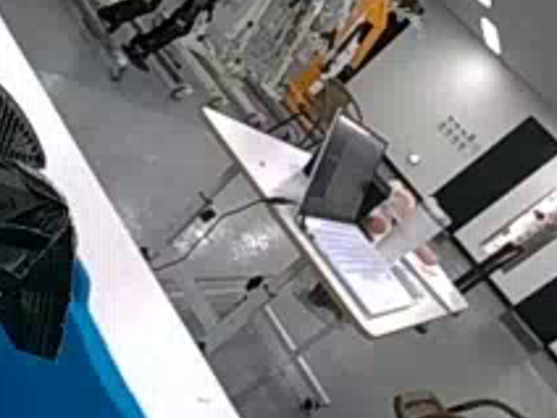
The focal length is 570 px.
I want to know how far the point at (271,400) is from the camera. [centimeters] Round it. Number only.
206

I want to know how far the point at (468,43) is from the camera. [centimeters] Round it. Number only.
816

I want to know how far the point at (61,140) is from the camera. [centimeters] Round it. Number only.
52

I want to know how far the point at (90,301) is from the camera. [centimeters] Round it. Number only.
40

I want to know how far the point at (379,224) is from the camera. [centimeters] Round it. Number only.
157

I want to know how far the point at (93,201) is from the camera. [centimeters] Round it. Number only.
49

